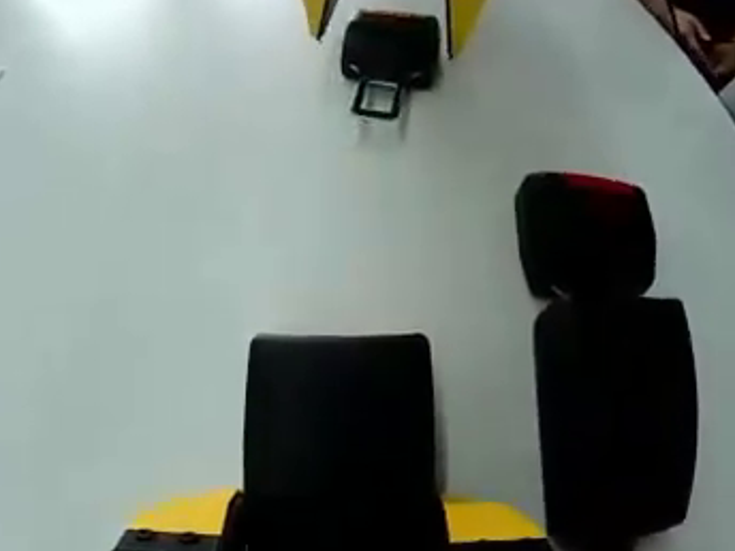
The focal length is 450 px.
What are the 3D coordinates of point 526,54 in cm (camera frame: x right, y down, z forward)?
(10.0, -13.5, 24.2)

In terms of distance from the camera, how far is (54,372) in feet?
0.450

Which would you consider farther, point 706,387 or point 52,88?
point 52,88

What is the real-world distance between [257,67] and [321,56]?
0.036 meters

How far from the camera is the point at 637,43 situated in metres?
0.267

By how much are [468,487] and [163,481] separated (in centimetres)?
9.5

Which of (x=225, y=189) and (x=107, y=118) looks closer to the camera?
(x=225, y=189)

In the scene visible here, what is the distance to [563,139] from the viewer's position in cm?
20.2

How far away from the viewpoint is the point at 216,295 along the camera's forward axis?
0.156 m

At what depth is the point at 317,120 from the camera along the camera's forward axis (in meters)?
0.203

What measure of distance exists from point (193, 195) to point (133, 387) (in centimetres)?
8.5

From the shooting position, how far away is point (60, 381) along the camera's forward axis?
0.445 ft

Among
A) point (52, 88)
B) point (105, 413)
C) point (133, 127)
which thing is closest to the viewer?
point (105, 413)

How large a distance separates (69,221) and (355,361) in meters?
0.154

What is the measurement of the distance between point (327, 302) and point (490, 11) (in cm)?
24.8

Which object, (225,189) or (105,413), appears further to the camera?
(225,189)

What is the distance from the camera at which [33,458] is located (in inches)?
4.73

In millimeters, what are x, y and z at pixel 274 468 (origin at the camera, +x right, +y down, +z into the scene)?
(-21, 45, 96)

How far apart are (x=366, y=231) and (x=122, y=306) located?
0.098 metres

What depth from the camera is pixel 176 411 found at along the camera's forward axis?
5.26 inches

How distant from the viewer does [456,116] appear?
0.207 m

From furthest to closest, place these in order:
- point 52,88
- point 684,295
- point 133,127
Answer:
point 52,88 > point 133,127 > point 684,295

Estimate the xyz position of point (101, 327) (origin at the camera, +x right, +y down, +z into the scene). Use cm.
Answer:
(-9.9, 2.0, 14.7)
